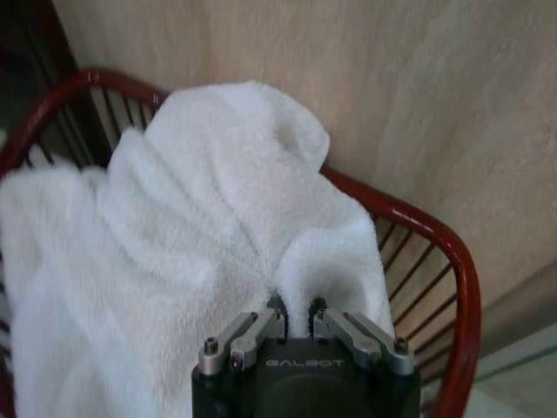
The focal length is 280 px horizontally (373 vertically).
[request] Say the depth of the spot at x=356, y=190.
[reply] 26.5cm.
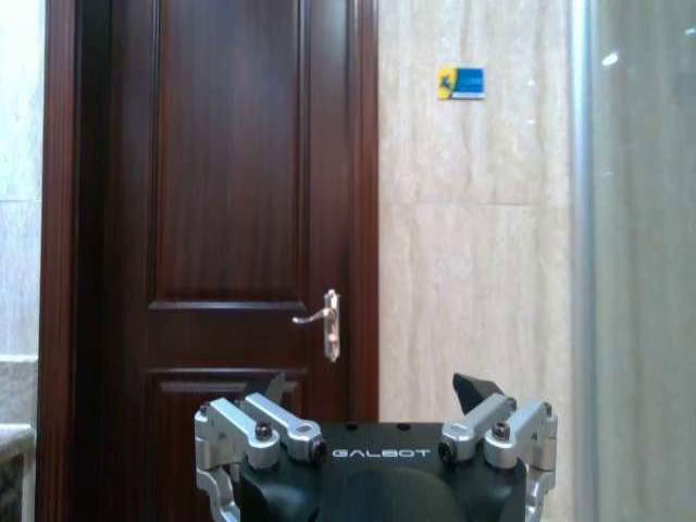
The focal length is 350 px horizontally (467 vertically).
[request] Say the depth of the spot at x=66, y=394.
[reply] 87.0cm.
